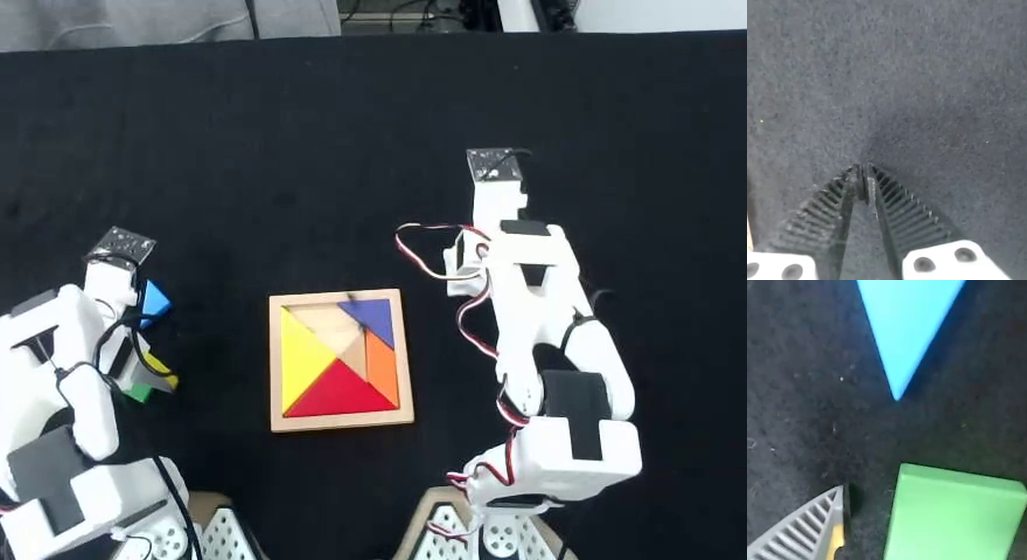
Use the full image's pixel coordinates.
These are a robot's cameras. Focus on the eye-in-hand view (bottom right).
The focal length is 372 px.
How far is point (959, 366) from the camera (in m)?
0.096
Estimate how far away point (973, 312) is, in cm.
9.0
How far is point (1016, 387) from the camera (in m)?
0.097
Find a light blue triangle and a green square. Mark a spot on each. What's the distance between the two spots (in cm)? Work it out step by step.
Light blue triangle: pixel (908, 297), depth ~ 8.2 cm
Green square: pixel (953, 525), depth ~ 10.4 cm
Gap across the image ~ 5.7 cm
Depth gap = 10.4 - 8.2 = 2.2 cm
Distance = sqrt(gap across the image**2 + depth gap**2) = sqrt(5.7**2 + 2.2**2) = 6.1 cm
